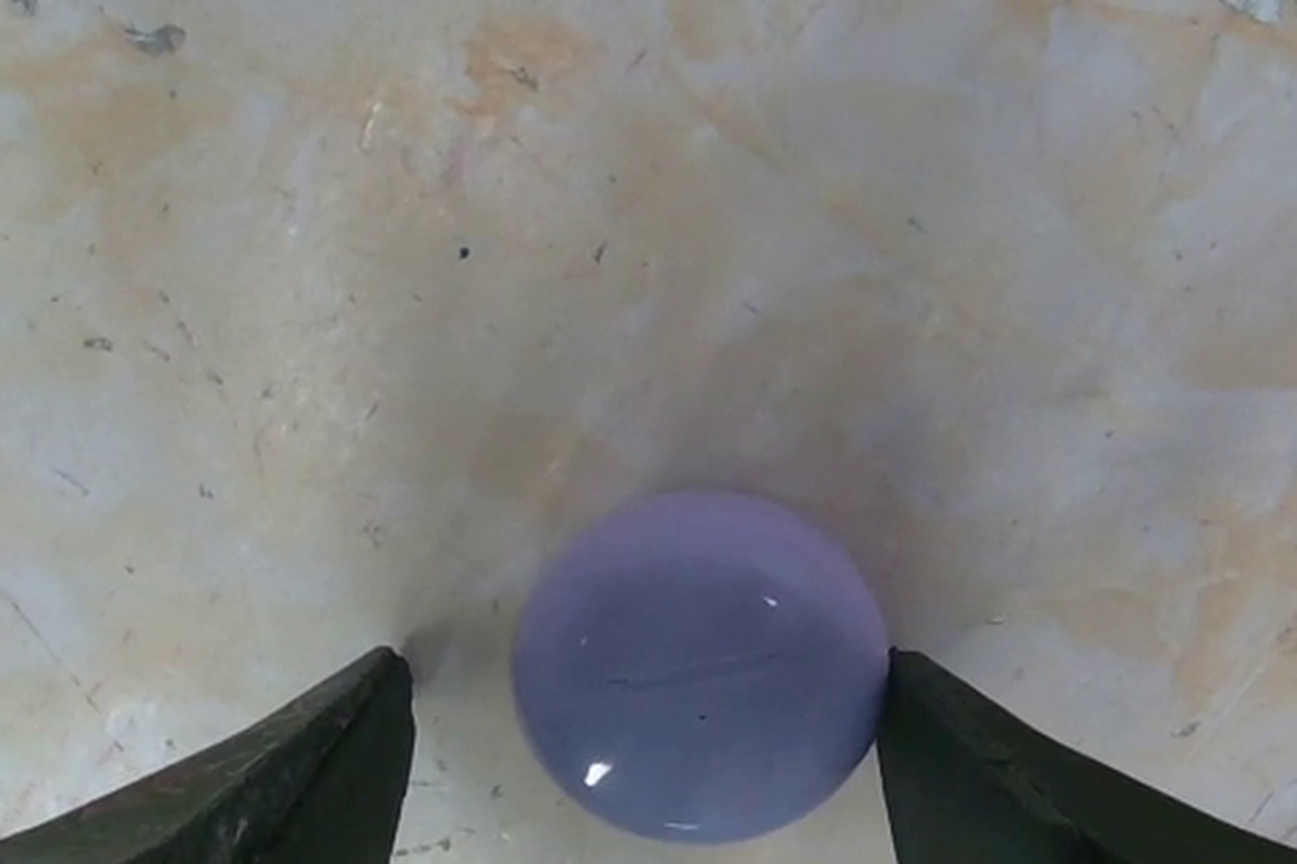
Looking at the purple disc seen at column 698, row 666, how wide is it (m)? Roughly 0.047 metres
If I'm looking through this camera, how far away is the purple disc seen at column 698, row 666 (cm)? Roughly 12.9 centimetres
